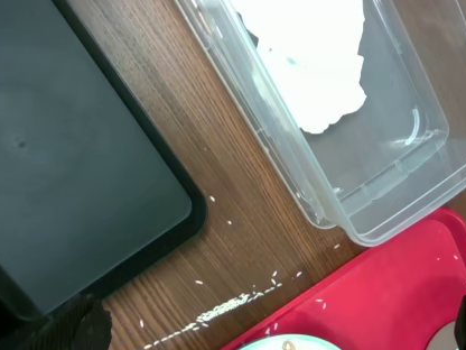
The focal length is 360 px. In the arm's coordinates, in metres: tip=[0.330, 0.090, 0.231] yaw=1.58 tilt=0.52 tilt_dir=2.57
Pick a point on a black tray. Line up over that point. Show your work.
Black tray: at (25, 150)
Spot straight below the gripper: (200, 213)
Gap right in the picture ~ -0.137 m
Gap up in the picture ~ 0.052 m
Picture right, in the arm's axes = (cos(yaw), sin(yaw)) = (cos(1.58), sin(1.58)) = (-0.009, 1.000)
Picture up, in the arm's axes = (-sin(yaw), cos(yaw)) = (-1.000, -0.009)
Move = gap right * picture right + gap up * picture up = -0.137 * (-0.009, 1.000) + 0.052 * (-1.000, -0.009) = (-0.051, -0.137) m
Goal = tip + move = (0.330, 0.090) + (-0.051, -0.137) = (0.279, -0.047) m
Distance to move = sqrt((-0.051)**2 + (-0.137)**2) = 0.146 m
Lined up to begin with (within 0.02 m)? 0.146 >= 0.02, so no
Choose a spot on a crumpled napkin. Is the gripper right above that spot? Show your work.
Crumpled napkin: at (309, 49)
Spot straight below the gripper: (200, 213)
Gap right in the picture ~ 0.089 m
Gap up in the picture ~ 0.145 m
Picture right, in the arm's axes = (cos(yaw), sin(yaw)) = (cos(1.58), sin(1.58)) = (-0.009, 1.000)
Picture up, in the arm's axes = (-sin(yaw), cos(yaw)) = (-1.000, -0.009)
Move = gap right * picture right + gap up * picture up = 0.089 * (-0.009, 1.000) + 0.145 * (-1.000, -0.009) = (-0.146, 0.088) m
Goal = tip + move = (0.330, 0.090) + (-0.146, 0.088) = (0.184, 0.178) m
Distance to move = sqrt((-0.146)**2 + 0.088**2) = 0.170 m
Lined up (within 0.02 m)? 0.170 >= 0.02, so no
